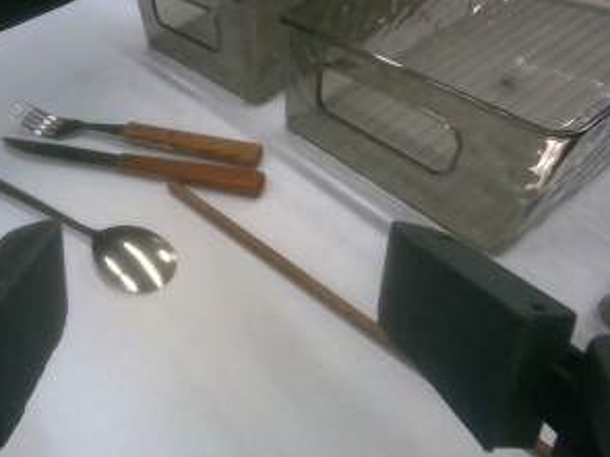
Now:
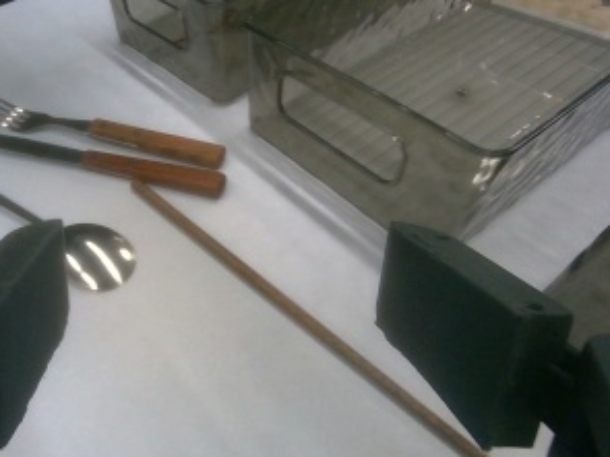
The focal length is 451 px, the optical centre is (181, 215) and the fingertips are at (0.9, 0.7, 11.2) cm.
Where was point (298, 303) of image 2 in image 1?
[348, 301]
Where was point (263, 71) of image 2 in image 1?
[301, 66]
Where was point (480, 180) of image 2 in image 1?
[546, 165]
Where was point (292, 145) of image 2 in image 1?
[332, 141]
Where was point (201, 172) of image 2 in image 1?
[239, 172]
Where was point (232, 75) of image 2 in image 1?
[266, 74]
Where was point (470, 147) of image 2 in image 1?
[534, 129]
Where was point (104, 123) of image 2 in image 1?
[138, 126]
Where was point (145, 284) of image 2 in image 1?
[187, 285]
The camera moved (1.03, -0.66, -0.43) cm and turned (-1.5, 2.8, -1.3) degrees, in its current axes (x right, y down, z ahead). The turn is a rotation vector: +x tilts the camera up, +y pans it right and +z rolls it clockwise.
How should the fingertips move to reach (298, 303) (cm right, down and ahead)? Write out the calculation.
In image 1: (348, 301)
Lens distortion: small
With the camera's turn undone = (348, 301) rotated by (1.5, -2.8, 1.3) degrees = (321, 291)
Shift in x = 321 − 298 = 23 px
Pixels from centre = 321 − 181 = 140 px
Depth = (focal length × move right − pixels from centre × move ahead) ÷ shift = (451 × 1.03 − 140 × (-0.43)) ÷ 23 = (464.53 − (-60.2)) ÷ 23 = 524.73 ÷ 23 = 22.8 cm
Right of the camera = (x − centre x) × depth ÷ focal length = (298 − 181) × 22.8 ÷ 451 = 5.9 cm
Down from the camera = (y − centre y) × depth ÷ focal length = (303 − 215) × 22.8 ÷ 451 = 4.4 cm
Offset = (right, down, depth) − fingertips = (5.9, 4.4, 22.8) − (0.9, 0.7, 11.2) = (5.0, 3.7, 11.6) cm
Would closing now pinch that exact spot? no
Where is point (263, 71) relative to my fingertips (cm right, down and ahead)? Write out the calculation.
In image 1: (301, 66)
Lens distortion: small
With the camera's turn undone = (301, 66) rotated by (1.5, -2.8, 1.3) degrees = (282, 57)
Shift in x = 282 − 263 = 19 px
Pixels from centre = 282 − 181 = 101 px
Depth = (focal length × move right − pixels from centre × move ahead) ÷ shift = (451 × 1.03 − 101 × (-0.43)) ÷ 19 = (464.53 − (-43.43)) ÷ 19 = 507.96 ÷ 19 = 26.7 cm
Right of the camera = (x − centre x) × depth ÷ focal length = (263 − 181) × 26.7 ÷ 451 = 4.9 cm
Down from the camera = (y − centre y) × depth ÷ focal length = (71 − 215) × 26.7 ÷ 451 = -8.5 cm
Offset = (right, down, depth) − fingertips = (4.9, -8.5, 26.7) − (0.9, 0.7, 11.2) = (4.0, -9.2, 15.5) cm
Would closing now pinch that exact spot? no
